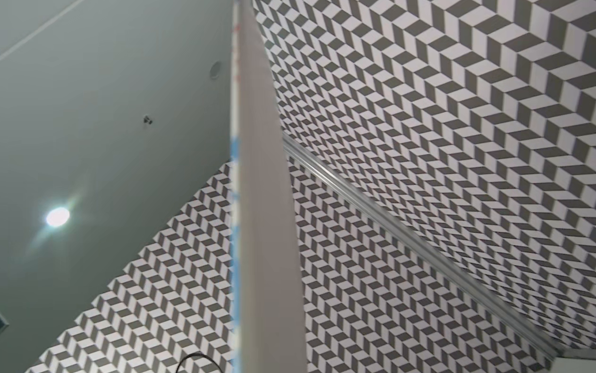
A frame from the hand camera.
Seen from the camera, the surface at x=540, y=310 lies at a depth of 70 cm.
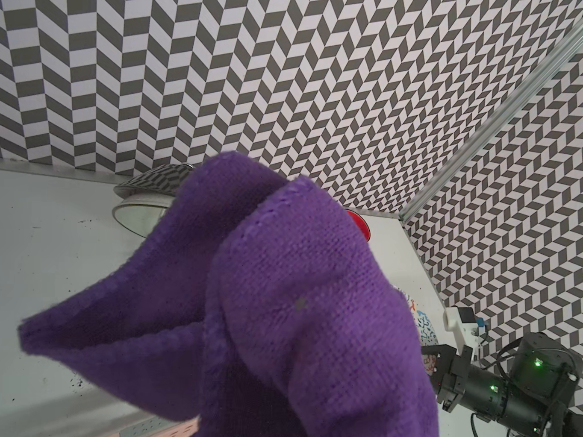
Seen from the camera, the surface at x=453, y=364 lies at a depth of 37 cm.
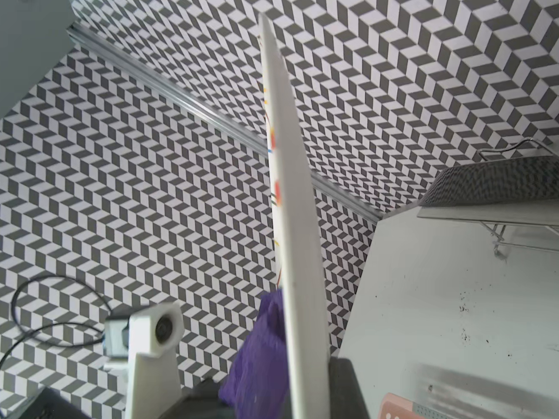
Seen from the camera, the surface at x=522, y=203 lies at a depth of 28 cm.
